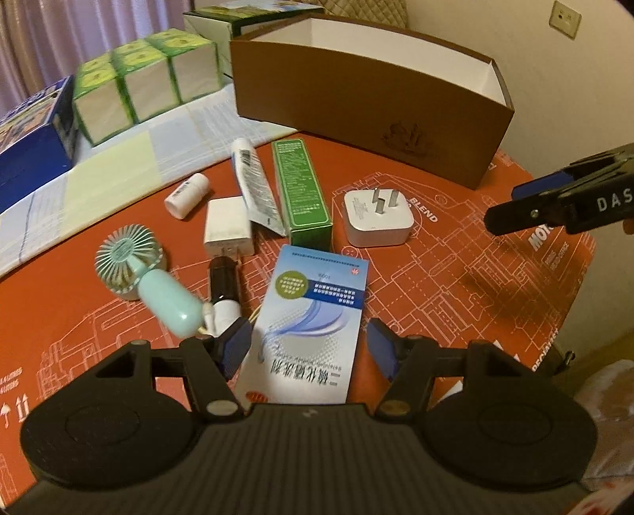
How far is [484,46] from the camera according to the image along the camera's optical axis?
0.616 meters

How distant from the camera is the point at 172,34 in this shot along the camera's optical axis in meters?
0.427

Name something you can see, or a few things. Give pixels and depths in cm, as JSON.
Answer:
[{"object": "mint hand fan", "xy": [146, 268], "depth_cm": 21.0}, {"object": "blue-and-white medicine box", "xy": [314, 317], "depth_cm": 18.0}, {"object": "white tube", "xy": [255, 182], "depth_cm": 28.4}, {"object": "mat", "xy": [455, 278], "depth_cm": 24.4}, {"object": "white charger", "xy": [229, 227], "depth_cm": 24.0}, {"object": "dark small bottle", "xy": [225, 281], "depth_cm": 20.9}]

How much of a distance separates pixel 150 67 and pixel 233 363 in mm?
442

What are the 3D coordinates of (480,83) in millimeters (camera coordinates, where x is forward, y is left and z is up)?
(385, -294, 291)

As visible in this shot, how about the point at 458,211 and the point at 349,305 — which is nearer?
the point at 349,305

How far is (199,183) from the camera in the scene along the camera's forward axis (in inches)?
11.04

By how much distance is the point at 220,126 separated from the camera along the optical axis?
1.221ft

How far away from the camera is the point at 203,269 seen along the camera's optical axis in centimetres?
24.6

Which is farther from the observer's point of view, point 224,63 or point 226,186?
point 224,63

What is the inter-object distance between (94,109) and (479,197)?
1.783 feet

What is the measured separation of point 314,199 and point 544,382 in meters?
0.190

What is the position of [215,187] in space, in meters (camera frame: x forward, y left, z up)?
(0.306, 0.103, 0.071)

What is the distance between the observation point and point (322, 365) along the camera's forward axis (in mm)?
163

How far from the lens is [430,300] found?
9.12 inches

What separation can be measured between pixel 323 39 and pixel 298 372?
55.3cm

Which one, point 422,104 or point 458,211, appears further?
point 458,211

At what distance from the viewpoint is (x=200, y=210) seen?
28.7 cm
